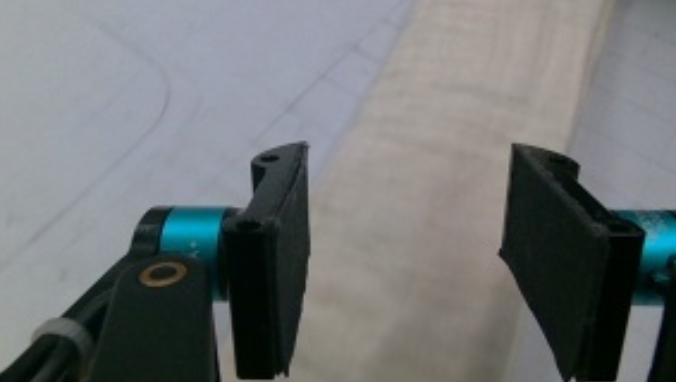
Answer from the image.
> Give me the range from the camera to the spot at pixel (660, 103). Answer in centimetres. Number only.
18.9
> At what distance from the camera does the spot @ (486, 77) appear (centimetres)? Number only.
19.9
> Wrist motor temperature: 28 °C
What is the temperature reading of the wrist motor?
28 °C
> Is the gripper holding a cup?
No
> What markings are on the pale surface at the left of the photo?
Thin, faint dark lines, some curved
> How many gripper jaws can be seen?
Two
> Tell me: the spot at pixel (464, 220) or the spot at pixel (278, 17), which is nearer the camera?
spot at pixel (464, 220)
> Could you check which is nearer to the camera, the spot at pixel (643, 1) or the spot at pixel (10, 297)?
spot at pixel (10, 297)
